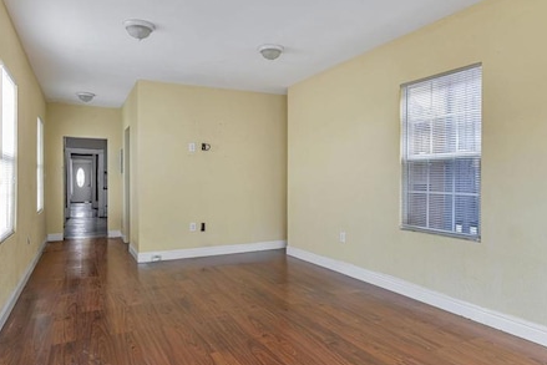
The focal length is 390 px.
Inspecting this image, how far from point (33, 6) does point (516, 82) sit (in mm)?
3614

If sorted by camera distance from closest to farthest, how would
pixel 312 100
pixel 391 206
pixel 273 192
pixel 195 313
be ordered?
pixel 195 313, pixel 391 206, pixel 312 100, pixel 273 192

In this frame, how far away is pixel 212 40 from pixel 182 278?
2.50m

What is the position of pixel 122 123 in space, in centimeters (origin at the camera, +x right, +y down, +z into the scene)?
(-273, -105, 707)

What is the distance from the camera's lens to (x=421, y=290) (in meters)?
3.40

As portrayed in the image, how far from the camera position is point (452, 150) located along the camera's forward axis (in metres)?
3.20

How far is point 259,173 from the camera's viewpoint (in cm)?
596

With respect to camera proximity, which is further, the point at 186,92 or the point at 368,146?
the point at 186,92

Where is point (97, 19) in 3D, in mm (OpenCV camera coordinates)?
(-1440, -1330, 3237)

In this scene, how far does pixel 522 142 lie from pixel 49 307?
155 inches

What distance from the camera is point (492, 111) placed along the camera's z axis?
9.41 ft

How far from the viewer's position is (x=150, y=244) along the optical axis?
5.14m

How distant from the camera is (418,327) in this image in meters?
2.83

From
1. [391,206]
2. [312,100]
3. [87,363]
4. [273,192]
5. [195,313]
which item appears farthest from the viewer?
[273,192]

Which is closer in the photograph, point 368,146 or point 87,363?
point 87,363

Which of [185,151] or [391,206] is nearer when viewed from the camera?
[391,206]

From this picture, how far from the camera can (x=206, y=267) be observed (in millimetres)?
4778

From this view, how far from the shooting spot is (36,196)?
5087 mm

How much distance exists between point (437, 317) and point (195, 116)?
3980 millimetres

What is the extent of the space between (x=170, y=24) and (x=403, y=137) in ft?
7.62

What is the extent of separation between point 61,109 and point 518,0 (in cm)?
680

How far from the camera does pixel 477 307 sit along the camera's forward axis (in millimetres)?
2932

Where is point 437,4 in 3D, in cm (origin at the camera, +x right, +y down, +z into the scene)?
(124, -134, 299)
